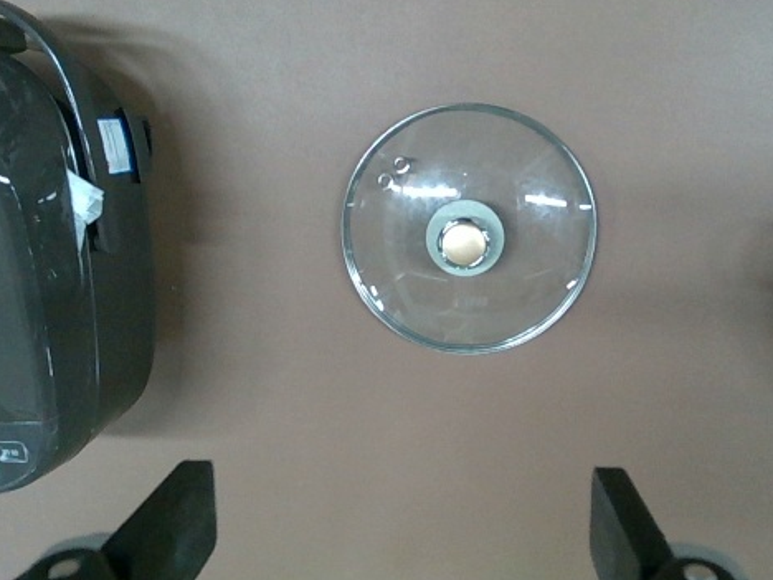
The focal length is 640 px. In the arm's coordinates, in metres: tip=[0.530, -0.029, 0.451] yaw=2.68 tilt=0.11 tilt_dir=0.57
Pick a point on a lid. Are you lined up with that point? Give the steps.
Lid: pixel (469, 212)
Going straight down, the gripper lands at: (458, 247)
Offset right in the picture ≈ 0.010 m
Offset up in the picture ≈ 0.027 m
Picture right, in the arm's axes = (cos(yaw), sin(yaw)) = (cos(2.68), sin(2.68)) = (-0.895, 0.445)
Picture up, in the arm's axes = (-sin(yaw), cos(yaw)) = (-0.445, -0.895)
Move = offset right · picture right + offset up · picture up = 0.010 · (-0.895, 0.445) + 0.027 · (-0.445, -0.895) = (-0.021, -0.020) m
Goal = tip + move = (0.530, -0.029) + (-0.021, -0.020) = (0.509, -0.049) m
Length of the move = √((-0.021)² + (-0.020)²) = 0.029 m
Lined up (within 0.02 m)? 0.029 ≥ 0.02, so no
